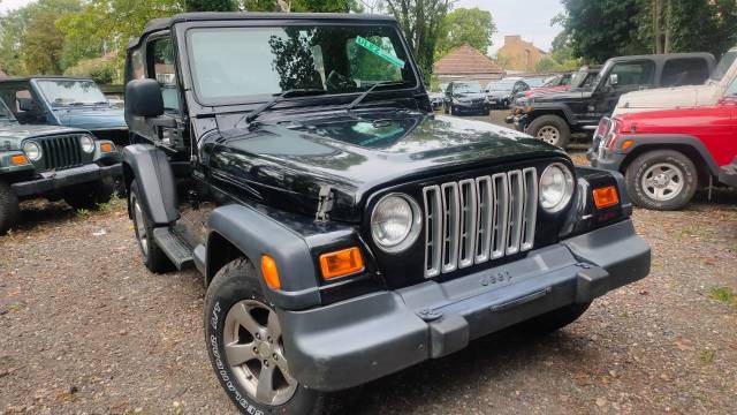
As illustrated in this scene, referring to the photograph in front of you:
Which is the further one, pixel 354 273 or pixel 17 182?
pixel 17 182

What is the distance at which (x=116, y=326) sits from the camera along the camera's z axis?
393cm

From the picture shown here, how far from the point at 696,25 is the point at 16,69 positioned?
6675 cm

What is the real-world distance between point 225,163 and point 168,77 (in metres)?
1.15

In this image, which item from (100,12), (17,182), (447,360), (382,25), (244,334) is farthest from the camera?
(100,12)

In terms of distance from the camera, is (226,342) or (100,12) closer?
(226,342)

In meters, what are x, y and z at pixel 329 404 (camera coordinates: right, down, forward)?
(-0.17, 0.85, 2.36)

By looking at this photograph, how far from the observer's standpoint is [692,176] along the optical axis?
637cm

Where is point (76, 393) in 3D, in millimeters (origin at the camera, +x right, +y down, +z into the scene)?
(-1659, 1057, 3088)

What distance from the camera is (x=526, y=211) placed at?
2623 millimetres

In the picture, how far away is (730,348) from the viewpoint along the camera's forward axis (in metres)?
3.25

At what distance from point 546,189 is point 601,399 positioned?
1112 mm

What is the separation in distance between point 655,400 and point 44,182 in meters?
6.73

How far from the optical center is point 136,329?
12.7ft

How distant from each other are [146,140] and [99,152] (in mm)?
3438

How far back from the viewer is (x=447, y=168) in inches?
92.0

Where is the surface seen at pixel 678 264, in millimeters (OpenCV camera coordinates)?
(2706, 497, 4738)

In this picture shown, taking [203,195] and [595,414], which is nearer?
[595,414]

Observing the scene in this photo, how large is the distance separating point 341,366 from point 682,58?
11126mm

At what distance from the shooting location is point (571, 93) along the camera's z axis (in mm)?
11789

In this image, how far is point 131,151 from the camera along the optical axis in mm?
4258

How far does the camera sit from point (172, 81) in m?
3.63

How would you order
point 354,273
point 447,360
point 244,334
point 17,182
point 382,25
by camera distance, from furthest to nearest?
point 17,182 → point 382,25 → point 447,360 → point 244,334 → point 354,273
